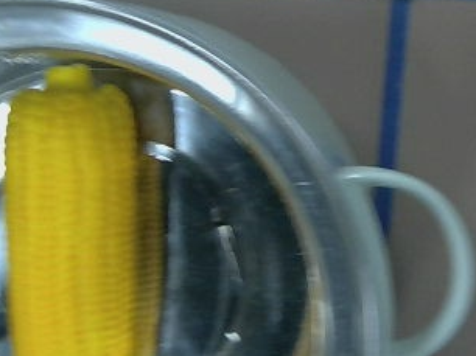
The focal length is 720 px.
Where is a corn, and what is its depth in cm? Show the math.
Position in the image: (84, 260)
Opposite edges: (8, 264), (161, 259)
Apparent size = √((161 − 8)² + (264 − 259)²) = 153 px
Physical size ≈ 6.5 cm
Distance from the camera = focal length × physical size ÷ apparent size = 720 × 6.5 ÷ 153 = 30.6 cm
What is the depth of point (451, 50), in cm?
36.8
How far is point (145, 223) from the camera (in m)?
0.322
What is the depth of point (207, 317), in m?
0.338
